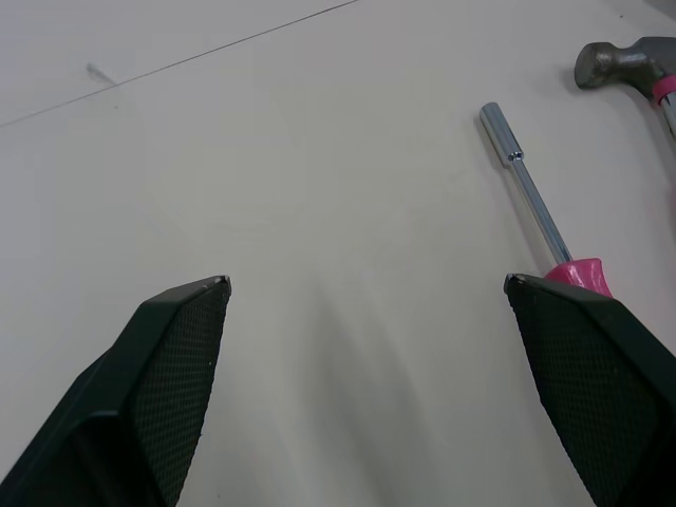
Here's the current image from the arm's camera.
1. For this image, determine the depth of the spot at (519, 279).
9.8 centimetres
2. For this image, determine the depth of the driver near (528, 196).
17.9 centimetres
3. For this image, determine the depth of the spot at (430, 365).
15.5 centimetres
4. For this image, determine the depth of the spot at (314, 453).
14.7 centimetres
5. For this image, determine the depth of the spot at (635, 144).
18.6 centimetres
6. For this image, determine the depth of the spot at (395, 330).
16.4 centimetres
